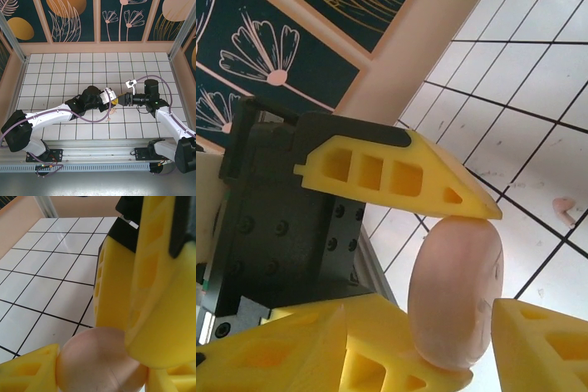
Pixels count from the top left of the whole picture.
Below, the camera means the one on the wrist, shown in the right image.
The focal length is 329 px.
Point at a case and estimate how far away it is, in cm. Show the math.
Location: (453, 276)
Opposite edges: (444, 369), (465, 218)
Size in pixels = sqrt((465 - 444)**2 + (369 - 218)**2) = 152 px
Physical size ~ 4.4 cm
Distance = focal length * physical size / size in pixels = 329 * 4.4 / 152 = 9.5 cm
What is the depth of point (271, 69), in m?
0.675
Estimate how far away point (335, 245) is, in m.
0.154
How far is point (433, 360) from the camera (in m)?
0.095
